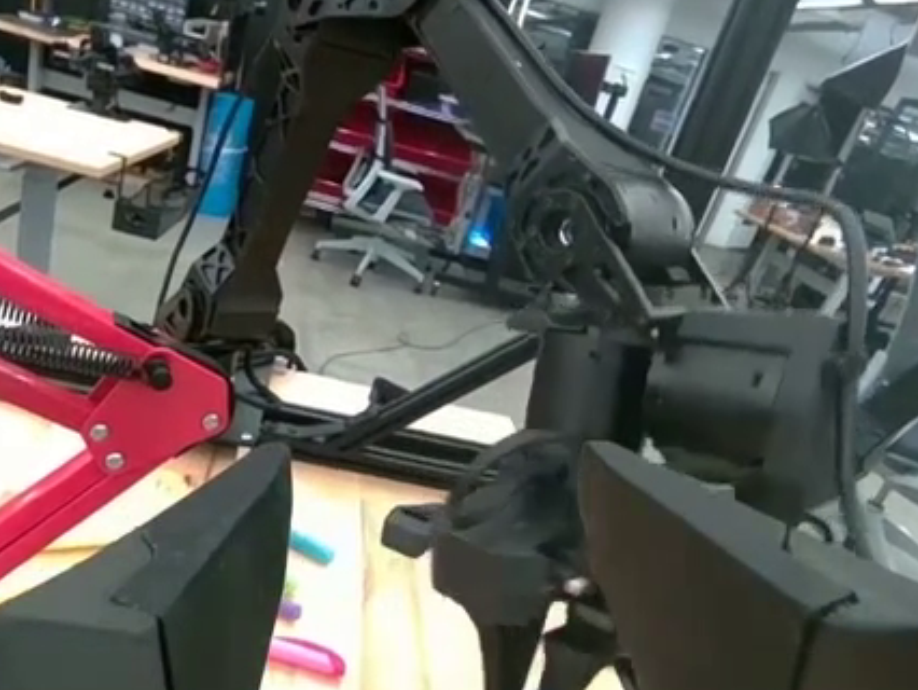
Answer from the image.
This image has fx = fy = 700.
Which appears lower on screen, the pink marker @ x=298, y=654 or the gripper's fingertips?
the pink marker @ x=298, y=654
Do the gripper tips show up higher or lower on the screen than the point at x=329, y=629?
higher
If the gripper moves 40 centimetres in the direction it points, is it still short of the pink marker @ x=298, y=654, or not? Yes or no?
no
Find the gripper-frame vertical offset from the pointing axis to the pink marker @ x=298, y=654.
down: 27.8 centimetres
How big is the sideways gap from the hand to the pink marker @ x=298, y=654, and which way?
left: 6.3 centimetres
